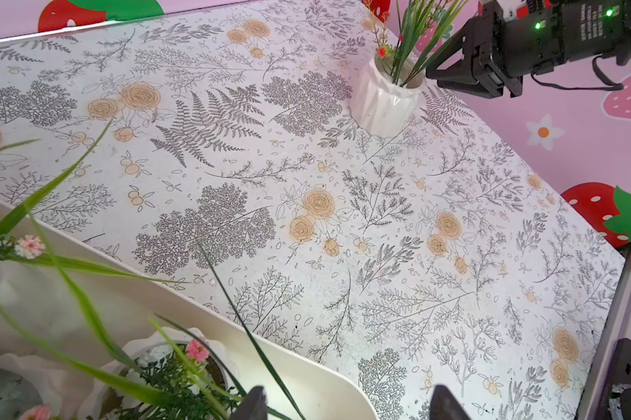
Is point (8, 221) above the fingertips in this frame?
yes

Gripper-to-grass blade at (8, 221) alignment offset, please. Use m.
left by 0.180, up by 0.008

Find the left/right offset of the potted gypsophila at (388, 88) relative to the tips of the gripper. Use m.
right by 0.045

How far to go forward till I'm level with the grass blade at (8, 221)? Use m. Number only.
0.087

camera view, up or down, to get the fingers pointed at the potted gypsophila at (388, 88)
up

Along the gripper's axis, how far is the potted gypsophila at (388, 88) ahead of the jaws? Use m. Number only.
0.379

